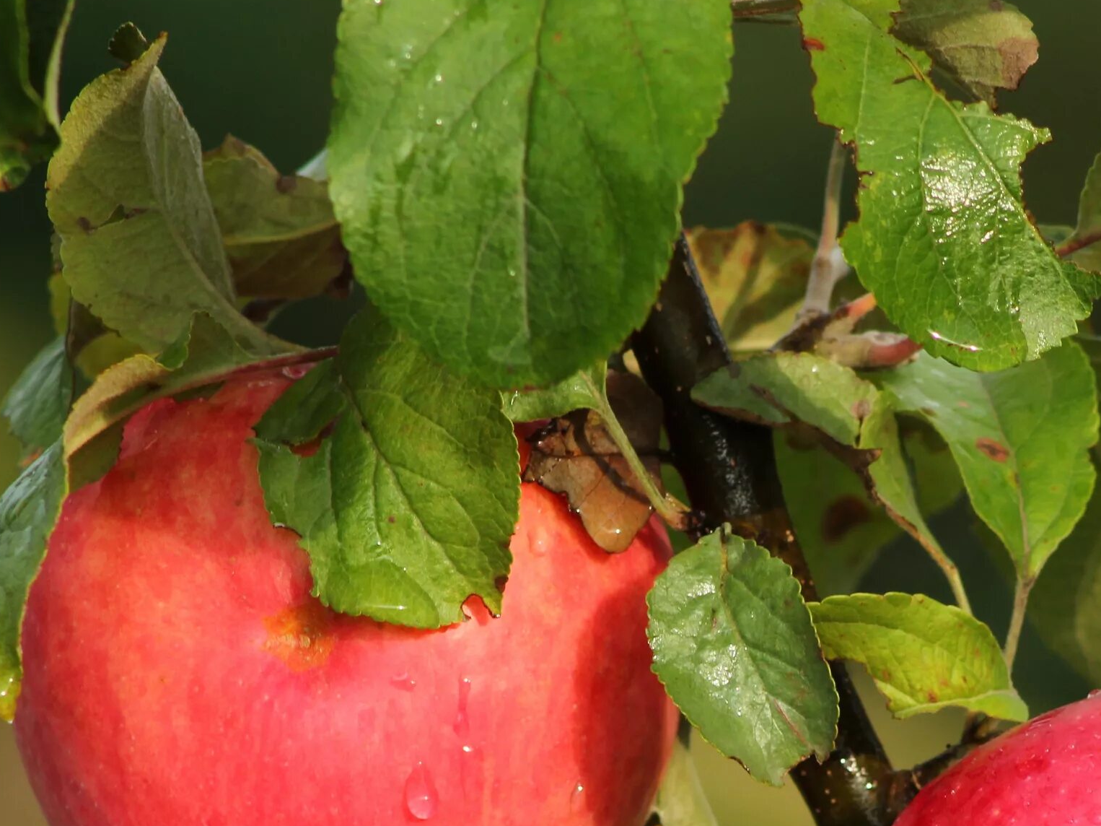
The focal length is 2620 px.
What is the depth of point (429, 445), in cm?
27.4
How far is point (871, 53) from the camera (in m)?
0.274
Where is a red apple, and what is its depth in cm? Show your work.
Position in the image: (327, 720)
Opposite edges: (22, 637), (645, 811)
Apparent span = √((645 - 22)² + (811 - 637)²) = 647 px
Real span ≈ 7.4 cm
Distance from the camera = focal length × real span / apparent span = 2620 × 7.4 / 647 = 30.0 cm
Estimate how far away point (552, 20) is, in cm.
24.7
